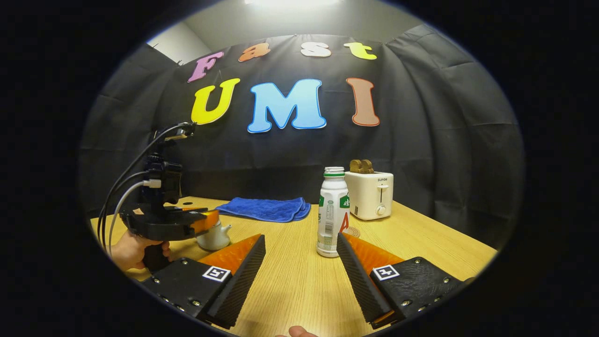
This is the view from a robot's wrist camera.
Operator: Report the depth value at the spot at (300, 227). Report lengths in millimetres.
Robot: It's roughly 423 mm from the lens.
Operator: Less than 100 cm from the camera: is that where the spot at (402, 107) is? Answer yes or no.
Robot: yes
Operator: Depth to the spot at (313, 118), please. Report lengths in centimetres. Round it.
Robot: Somewhere near 60 cm.
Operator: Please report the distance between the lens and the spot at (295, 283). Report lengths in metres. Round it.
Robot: The spot at (295, 283) sits about 0.17 m away.
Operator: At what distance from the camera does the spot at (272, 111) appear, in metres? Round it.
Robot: I'd estimate 0.60 m.
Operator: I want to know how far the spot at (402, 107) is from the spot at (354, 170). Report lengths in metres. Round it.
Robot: Close to 0.54 m.
